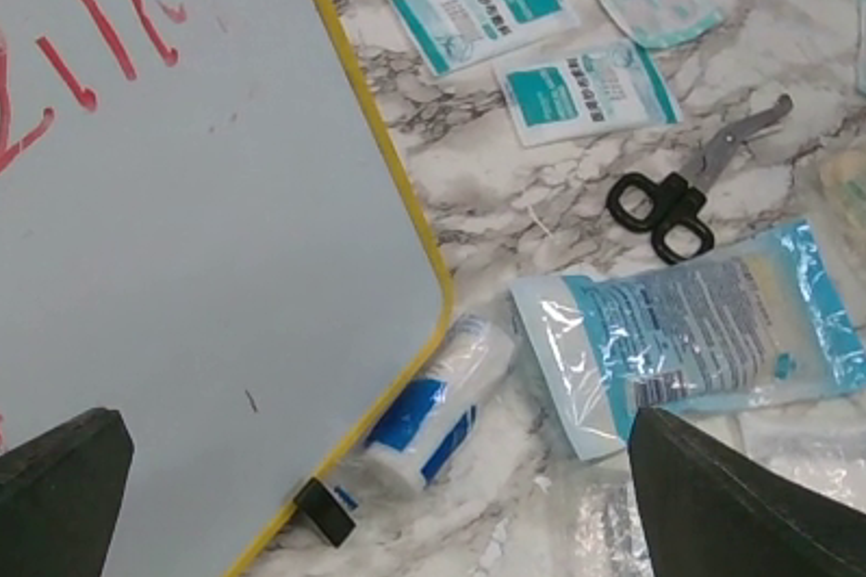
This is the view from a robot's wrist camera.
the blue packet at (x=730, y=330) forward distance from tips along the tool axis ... 18.1 cm
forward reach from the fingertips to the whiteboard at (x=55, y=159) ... 10.3 cm
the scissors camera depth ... 45.7 cm
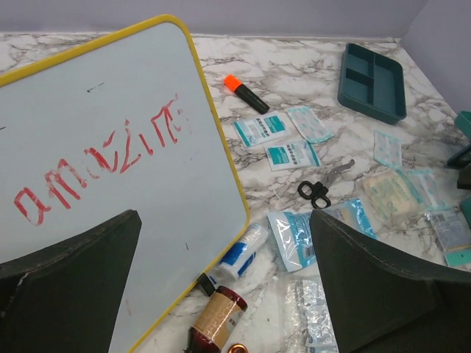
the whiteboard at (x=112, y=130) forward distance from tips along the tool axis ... 10.5 cm
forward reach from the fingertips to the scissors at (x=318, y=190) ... 22.3 cm
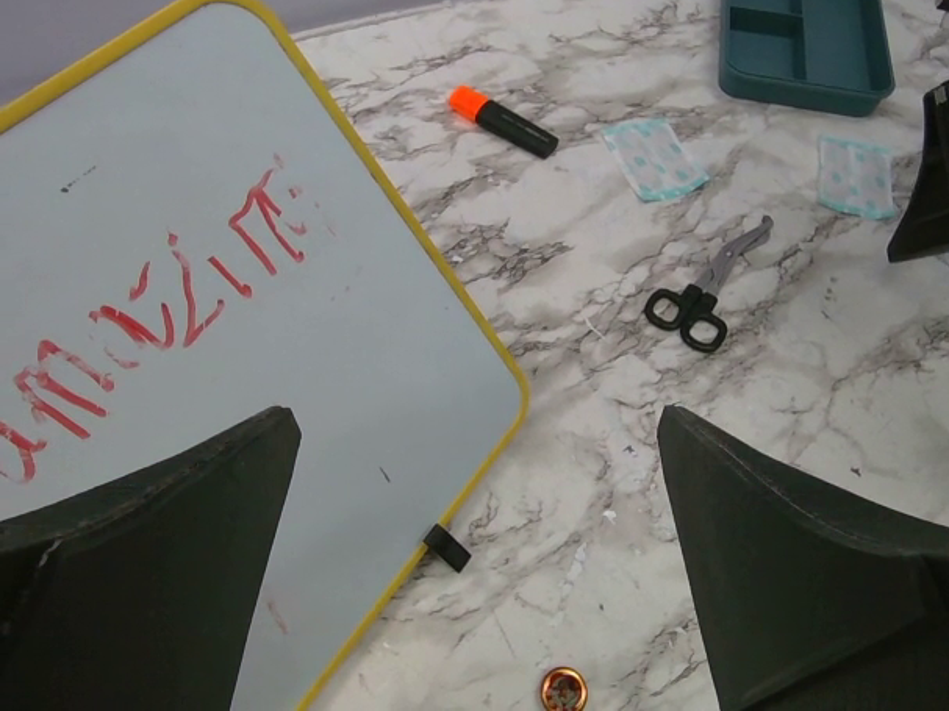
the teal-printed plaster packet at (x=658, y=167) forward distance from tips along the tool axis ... 37.6 cm
